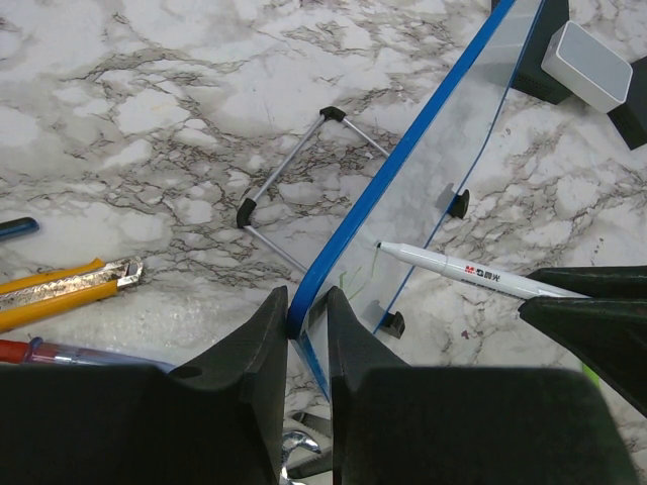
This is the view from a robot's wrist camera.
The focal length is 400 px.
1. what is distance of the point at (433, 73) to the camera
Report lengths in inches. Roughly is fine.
17
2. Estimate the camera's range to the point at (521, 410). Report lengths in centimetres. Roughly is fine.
3
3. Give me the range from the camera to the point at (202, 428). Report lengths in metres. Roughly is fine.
0.05
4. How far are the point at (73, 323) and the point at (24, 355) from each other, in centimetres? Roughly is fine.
3
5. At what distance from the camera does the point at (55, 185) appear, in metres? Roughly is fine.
0.30
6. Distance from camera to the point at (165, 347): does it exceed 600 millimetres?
Nope
